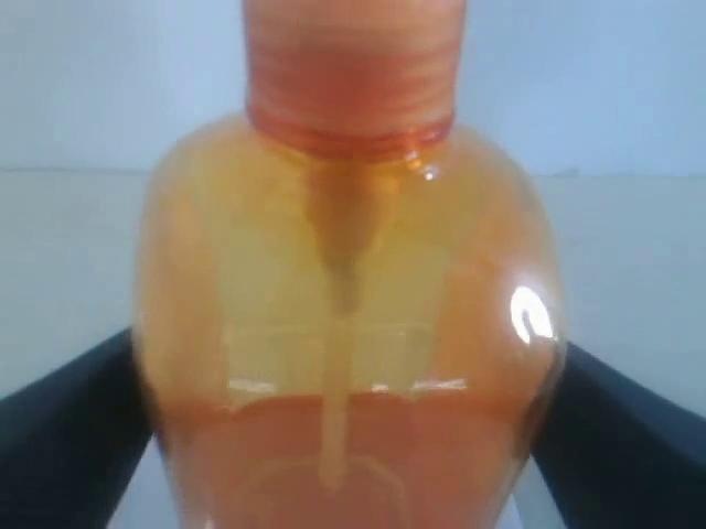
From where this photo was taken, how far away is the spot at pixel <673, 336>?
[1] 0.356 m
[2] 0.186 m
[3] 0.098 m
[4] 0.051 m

[1] 0.356 m

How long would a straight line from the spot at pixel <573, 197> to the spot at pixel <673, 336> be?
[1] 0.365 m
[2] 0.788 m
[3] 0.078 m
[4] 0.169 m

[4] 0.169 m

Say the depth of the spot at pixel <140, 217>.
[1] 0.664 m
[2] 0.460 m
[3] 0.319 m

[2] 0.460 m

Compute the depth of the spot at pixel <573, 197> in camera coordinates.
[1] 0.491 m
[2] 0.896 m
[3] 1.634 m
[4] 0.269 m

[1] 0.491 m

